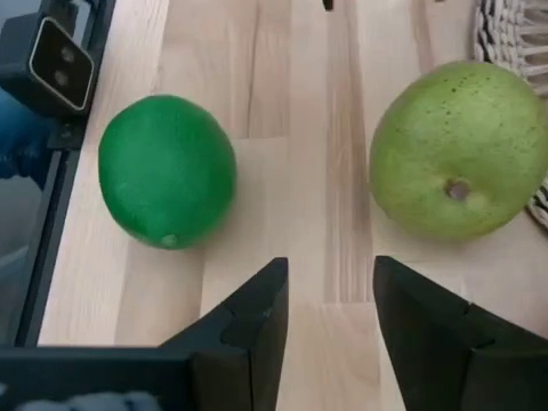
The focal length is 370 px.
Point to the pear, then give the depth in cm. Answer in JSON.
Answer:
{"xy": [459, 148], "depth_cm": 14.0}

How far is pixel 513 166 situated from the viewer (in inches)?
5.40

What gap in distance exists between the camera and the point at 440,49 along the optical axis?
233 millimetres

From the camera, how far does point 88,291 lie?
21.4cm

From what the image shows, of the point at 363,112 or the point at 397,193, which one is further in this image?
the point at 363,112

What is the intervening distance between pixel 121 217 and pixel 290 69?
0.478ft

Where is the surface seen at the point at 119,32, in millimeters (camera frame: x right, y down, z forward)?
(-114, -128, 278)

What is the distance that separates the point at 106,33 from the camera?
279mm

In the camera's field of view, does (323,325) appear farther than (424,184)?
Yes

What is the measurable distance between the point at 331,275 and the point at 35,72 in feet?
0.651

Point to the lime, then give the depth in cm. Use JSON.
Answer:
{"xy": [168, 171], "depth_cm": 16.5}

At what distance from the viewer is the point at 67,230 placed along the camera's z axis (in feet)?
0.751

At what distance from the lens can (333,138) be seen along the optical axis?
223 mm

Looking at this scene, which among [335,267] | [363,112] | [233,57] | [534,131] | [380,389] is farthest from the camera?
[233,57]

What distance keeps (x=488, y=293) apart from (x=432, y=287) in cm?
12.6

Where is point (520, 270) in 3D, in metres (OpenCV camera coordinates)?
(0.127, 0.033, 0.182)

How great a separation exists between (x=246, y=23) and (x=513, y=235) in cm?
22.0

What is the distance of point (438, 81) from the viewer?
148 millimetres

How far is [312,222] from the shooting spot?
20.8cm
